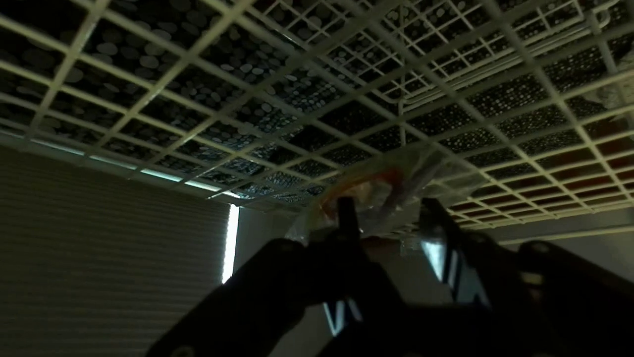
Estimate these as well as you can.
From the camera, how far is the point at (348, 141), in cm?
Estimated at 17.5 cm.
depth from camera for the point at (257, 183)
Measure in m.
Approximately 0.236 m.
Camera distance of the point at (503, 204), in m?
It's about 0.266 m away.
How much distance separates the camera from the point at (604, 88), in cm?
13.2 cm from the camera.
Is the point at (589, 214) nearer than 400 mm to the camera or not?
Yes
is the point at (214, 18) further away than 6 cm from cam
Yes
